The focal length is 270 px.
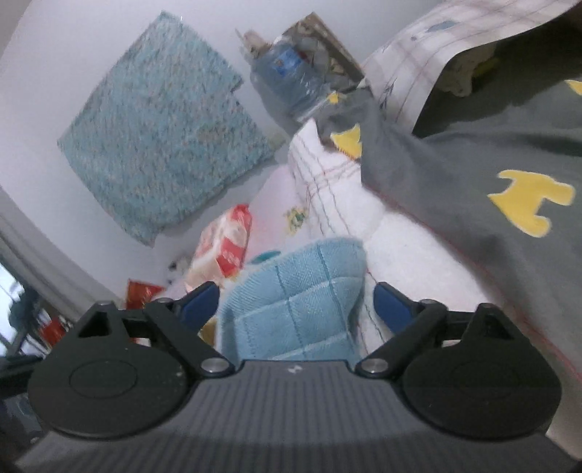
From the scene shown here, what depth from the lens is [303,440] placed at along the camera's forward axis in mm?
38

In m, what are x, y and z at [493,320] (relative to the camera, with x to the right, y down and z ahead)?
(0.066, 0.030, 0.070)

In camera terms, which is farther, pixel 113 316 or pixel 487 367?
pixel 113 316

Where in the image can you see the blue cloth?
[302, 298]

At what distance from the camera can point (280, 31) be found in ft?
4.033

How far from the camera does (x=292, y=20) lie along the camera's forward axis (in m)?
1.198

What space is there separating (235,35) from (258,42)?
0.154 metres

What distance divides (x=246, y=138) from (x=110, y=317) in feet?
5.219

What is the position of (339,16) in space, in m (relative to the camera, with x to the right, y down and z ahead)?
(0.245, -1.217, 1.178)

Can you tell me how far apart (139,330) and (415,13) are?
6.288ft

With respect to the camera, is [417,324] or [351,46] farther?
[351,46]

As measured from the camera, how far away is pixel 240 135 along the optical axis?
1524 millimetres

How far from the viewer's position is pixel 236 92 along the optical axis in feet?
4.586

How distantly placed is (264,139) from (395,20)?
1.127 metres

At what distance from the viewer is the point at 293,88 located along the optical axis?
121.4cm

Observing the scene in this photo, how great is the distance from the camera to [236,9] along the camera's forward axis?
1.158 m

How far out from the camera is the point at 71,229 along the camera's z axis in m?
1.478

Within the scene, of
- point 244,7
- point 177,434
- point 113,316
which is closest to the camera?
point 177,434
